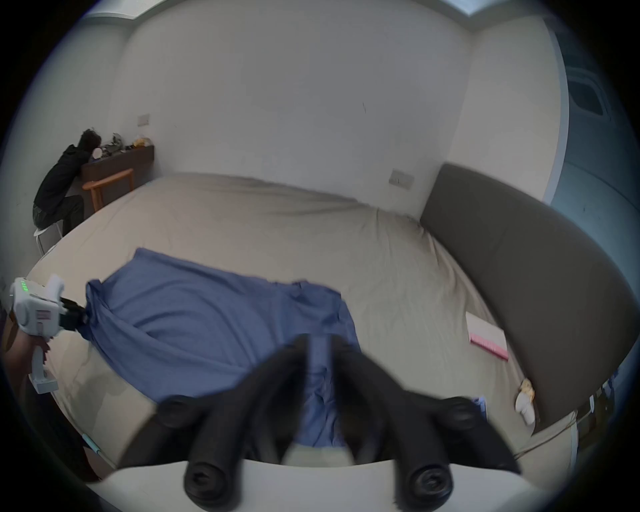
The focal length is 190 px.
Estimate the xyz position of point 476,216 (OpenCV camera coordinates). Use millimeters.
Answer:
(798, -202, 741)

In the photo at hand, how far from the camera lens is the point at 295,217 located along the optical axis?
844 mm

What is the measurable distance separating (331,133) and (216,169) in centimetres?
86.1

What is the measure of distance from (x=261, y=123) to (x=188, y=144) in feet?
2.014

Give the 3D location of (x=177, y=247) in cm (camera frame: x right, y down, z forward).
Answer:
(-46.3, -3.0, 50.3)

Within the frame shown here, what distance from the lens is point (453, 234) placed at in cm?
90.6

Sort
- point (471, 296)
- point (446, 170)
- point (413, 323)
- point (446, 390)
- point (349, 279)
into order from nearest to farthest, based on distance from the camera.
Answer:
point (446, 390) < point (413, 323) < point (349, 279) < point (471, 296) < point (446, 170)

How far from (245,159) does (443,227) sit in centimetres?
138.5

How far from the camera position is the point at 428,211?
1182 mm

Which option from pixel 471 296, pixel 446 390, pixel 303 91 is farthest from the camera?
pixel 303 91

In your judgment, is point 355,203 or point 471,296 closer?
point 471,296

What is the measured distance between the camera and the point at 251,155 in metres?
1.128

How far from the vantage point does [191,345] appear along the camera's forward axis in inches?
11.31

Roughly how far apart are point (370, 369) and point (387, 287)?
0.542 meters

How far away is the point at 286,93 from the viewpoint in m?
0.893

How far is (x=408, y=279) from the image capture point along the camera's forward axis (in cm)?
63.7

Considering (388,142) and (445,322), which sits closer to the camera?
(445,322)

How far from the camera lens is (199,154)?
1097mm

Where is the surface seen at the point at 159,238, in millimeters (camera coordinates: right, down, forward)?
(-568, -64, 509)

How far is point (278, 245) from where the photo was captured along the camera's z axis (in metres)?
0.637

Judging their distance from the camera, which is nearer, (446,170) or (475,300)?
(475,300)

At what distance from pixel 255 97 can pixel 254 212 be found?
0.851 m

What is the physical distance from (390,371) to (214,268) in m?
0.504
